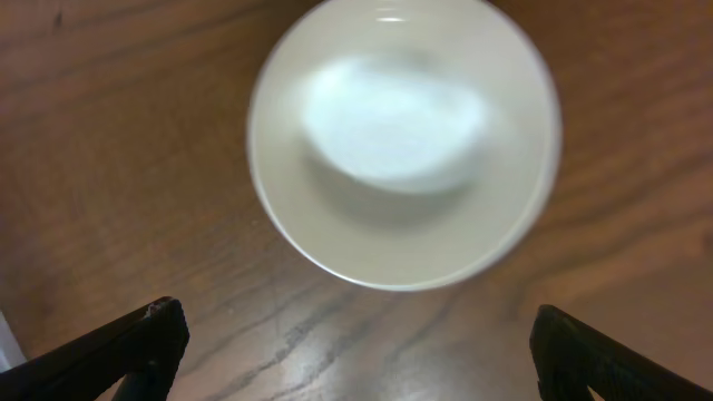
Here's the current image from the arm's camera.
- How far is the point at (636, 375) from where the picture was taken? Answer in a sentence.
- By my estimate, the point at (636, 375) is 6.0 centimeters from the camera.
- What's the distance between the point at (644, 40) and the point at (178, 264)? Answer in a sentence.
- The vector from the point at (644, 40) to the point at (178, 264) has a length of 26.4 centimeters.
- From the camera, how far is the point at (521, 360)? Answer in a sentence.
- The z-distance from the camera to the point at (521, 360) is 19.9 centimeters.
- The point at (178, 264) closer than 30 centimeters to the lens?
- yes
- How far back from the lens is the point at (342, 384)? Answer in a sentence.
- Seen from the camera, the point at (342, 384) lies at a depth of 20.5 centimeters.
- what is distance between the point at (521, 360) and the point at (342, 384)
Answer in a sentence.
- Measured in 3D, the distance from the point at (521, 360) to the point at (342, 384) is 10.1 centimeters.
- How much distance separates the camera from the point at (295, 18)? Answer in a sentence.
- The camera depth at the point at (295, 18) is 17.8 centimeters.
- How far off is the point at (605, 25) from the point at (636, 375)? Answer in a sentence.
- From the point at (636, 375) to the point at (605, 25) it is 17.8 centimeters.
